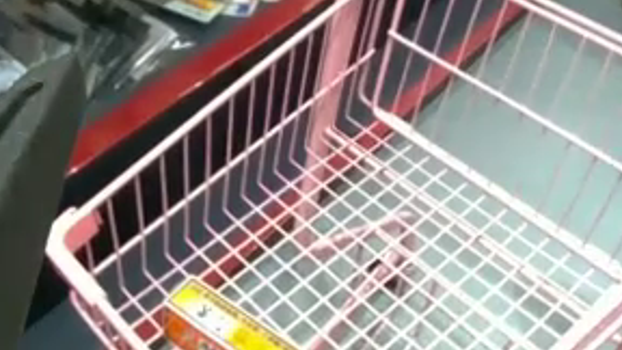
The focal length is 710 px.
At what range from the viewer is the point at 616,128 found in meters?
1.598

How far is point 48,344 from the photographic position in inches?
45.21

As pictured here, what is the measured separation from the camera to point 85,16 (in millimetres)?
989

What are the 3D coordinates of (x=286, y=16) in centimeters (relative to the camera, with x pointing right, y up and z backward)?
(-4.4, 24.8, -109.8)

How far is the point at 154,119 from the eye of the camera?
42.56 inches

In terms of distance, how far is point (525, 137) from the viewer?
1571 mm

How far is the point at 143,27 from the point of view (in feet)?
3.234

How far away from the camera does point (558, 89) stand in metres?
1.642

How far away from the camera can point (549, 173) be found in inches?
59.66

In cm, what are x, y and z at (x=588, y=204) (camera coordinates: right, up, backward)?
(55.5, -5.7, -146.4)

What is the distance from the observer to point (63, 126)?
0.122m
